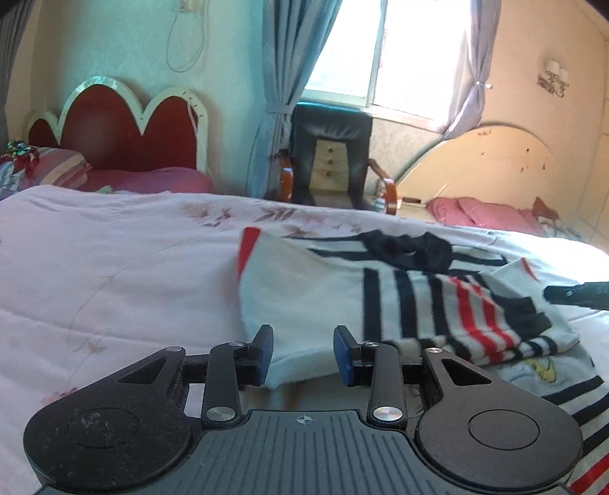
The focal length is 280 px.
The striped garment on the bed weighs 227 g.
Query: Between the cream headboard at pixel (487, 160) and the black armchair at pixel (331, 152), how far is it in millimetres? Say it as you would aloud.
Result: One thousand one hundred thirty-nine millimetres.
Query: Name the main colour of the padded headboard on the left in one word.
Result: Red
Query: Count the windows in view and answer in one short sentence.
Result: There is one window in view.
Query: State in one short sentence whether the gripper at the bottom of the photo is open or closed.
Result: The gripper is open.
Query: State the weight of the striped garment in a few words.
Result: 227 g
